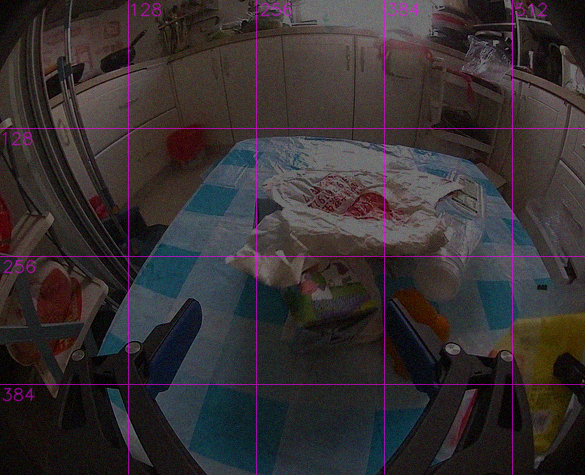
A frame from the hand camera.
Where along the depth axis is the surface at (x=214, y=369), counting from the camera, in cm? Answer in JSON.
{"result_cm": 13}
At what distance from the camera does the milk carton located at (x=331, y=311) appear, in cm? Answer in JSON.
{"result_cm": 10}
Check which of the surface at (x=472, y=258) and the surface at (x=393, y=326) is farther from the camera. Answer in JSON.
{"result": "surface at (x=472, y=258)"}
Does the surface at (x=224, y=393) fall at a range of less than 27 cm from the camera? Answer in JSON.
{"result": true}
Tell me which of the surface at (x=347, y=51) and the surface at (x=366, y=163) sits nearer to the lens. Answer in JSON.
{"result": "surface at (x=366, y=163)"}
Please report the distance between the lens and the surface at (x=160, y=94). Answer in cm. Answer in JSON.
{"result_cm": 98}
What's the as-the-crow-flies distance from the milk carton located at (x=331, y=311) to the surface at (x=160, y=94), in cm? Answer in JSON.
{"result_cm": 148}
